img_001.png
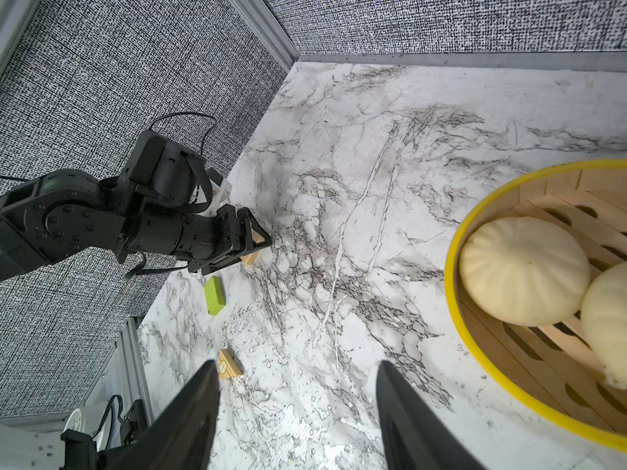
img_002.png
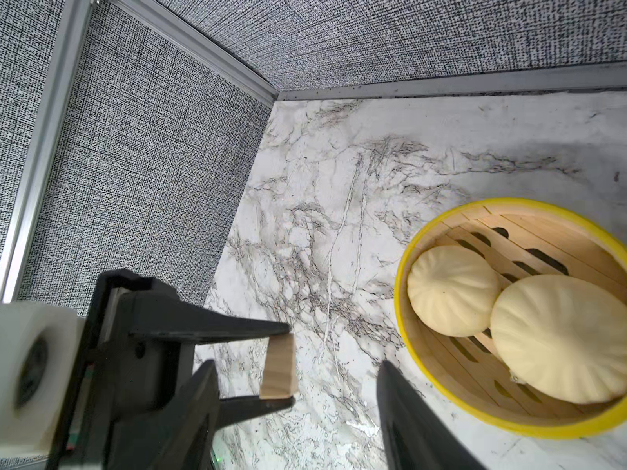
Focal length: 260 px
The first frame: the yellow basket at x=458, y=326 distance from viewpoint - 8.0 inches.
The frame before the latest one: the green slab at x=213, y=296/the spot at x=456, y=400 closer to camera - The spot at x=456, y=400.
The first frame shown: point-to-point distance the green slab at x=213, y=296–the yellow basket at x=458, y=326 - 15.2 inches.
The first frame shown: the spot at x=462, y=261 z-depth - 8.7 inches.
